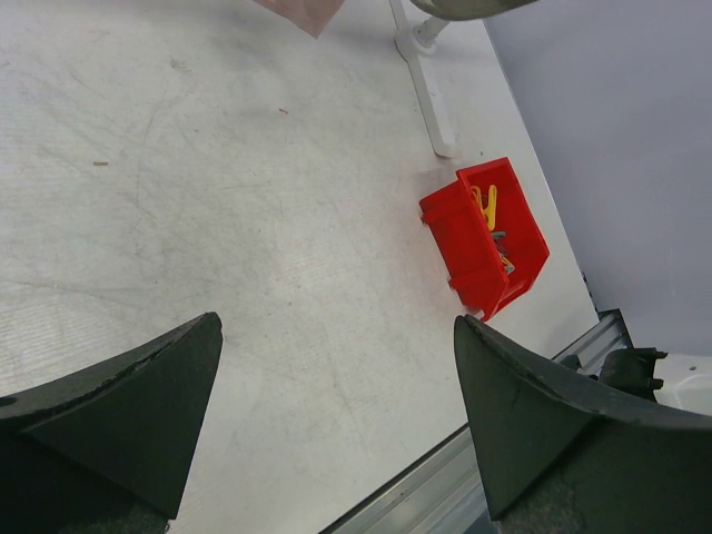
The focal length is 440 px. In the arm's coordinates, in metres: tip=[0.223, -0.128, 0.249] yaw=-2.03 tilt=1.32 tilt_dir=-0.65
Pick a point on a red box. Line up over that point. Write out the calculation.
Red box: at (485, 288)
Where the gripper would land: (164, 383)
Offset right in the picture ≈ 0.332 m
Offset up in the picture ≈ 0.132 m
Picture right, in the arm's axes = (cos(yaw), sin(yaw)) = (cos(-2.03), sin(-2.03)) = (-0.443, -0.896)
Picture up, in the arm's axes = (-sin(yaw), cos(yaw)) = (0.896, -0.443)
Move = offset right × picture right + offset up × picture up = 0.332 × (-0.443, -0.896) + 0.132 × (0.896, -0.443) = (-0.029, -0.356) m
New position = tip + move = (0.223, -0.128) + (-0.029, -0.356) = (0.194, -0.484) m
Length of the move = √((-0.029)² + (-0.356)²) = 0.357 m
Lined up before the move (within 0.02 m)? 0.357 ≥ 0.02, so no
